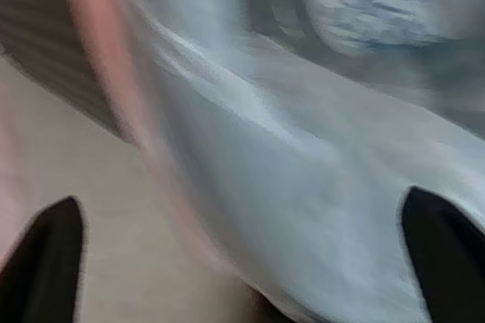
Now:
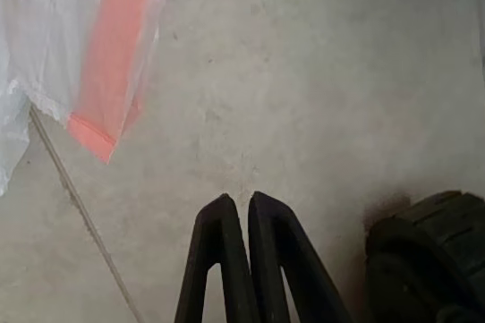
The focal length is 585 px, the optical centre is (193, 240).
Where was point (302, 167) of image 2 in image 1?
[185, 276]
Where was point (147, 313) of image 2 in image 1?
out of view
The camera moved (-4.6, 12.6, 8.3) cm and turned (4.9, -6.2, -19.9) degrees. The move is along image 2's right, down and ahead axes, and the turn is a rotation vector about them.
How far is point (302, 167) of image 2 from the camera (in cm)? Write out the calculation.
Same point in image 1: (185, 276)
Lens distortion: small
With the camera's turn undone = (185, 276) rotated by (-4.9, 6.2, 19.9) degrees = (227, 332)
Shift in y = 332 − 167 = 165 px
Pixels from centre = 332 − 240 = 92 px
Depth = (focal length × move down − pixels from centre × move ahead) ÷ shift = (585 × 12.6 − 92 × 8.3) ÷ 165 = (7371 − 763.6) ÷ 165 = 6607.4 ÷ 165 = 40.0 cm
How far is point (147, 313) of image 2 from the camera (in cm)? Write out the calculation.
Same point in image 1: out of view, so can't triangulate
Depth by eye ≈ 41.7 cm
